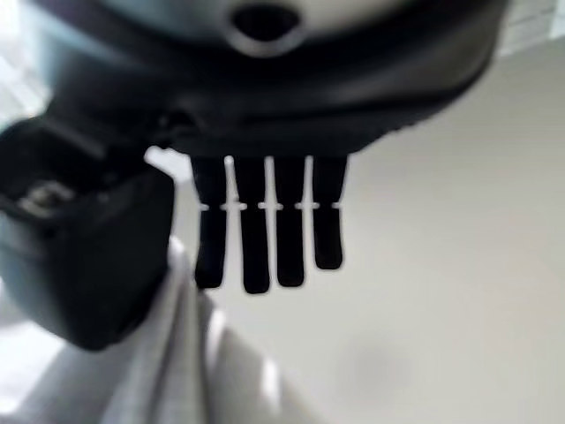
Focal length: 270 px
[request] Distance of point (x=352, y=115) from the lens?
[reply] 5.8 cm.
[request] Compare point (x=240, y=345) with point (x=94, y=26): which one is closer to the camera?
[reply] Point (x=94, y=26).
[request] camera to point (x=274, y=387) distance pls
[reply] 6.5 cm.
[request] Along the viewing direction, how far away is point (x=125, y=367)?
[reply] 6.7 cm.
[request] Tell me the distance between the camera and point (x=204, y=399).
[reply] 6.6 cm.
[request] Is the camera more than 3.2 cm away from point (x=177, y=313)? Reply YES or NO.
[reply] YES.
